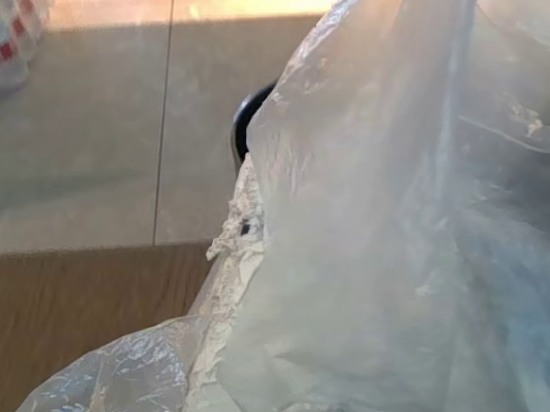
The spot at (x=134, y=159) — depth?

1.008 metres.

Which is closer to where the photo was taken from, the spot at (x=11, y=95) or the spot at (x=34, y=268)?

The spot at (x=34, y=268).

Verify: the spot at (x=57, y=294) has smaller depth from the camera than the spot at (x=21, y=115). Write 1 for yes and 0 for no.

1

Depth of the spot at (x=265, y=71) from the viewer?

1.131 metres.

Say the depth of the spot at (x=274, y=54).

1.162 metres.

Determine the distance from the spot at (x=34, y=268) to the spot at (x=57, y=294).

0.061 metres.

